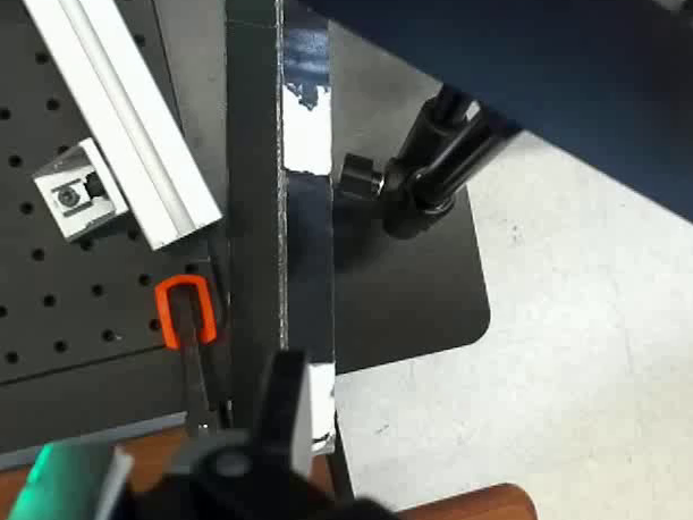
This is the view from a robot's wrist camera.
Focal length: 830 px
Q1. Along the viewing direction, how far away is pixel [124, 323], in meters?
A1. approximately 0.464 m

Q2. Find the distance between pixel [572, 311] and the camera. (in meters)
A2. approximately 1.310 m

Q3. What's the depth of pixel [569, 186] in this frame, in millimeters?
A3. approximately 1308 mm

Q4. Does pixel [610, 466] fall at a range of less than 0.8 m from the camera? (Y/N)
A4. N

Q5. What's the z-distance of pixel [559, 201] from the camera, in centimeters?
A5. approximately 130.6 cm

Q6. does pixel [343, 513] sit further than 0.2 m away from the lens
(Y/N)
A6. N

